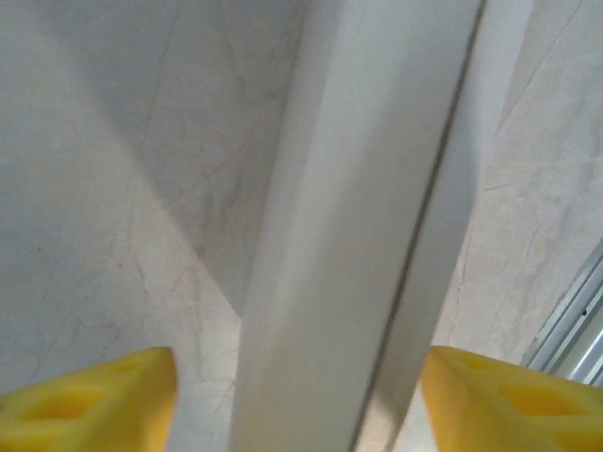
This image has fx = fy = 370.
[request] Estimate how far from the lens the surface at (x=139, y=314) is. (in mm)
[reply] roughly 195 millimetres
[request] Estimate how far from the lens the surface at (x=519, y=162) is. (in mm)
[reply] roughly 203 millimetres
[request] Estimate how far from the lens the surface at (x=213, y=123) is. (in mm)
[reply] roughly 183 millimetres
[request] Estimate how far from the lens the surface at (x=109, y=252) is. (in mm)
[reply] roughly 188 millimetres
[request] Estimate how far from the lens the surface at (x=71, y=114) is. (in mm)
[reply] roughly 176 millimetres
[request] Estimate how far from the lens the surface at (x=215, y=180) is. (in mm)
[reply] roughly 188 millimetres
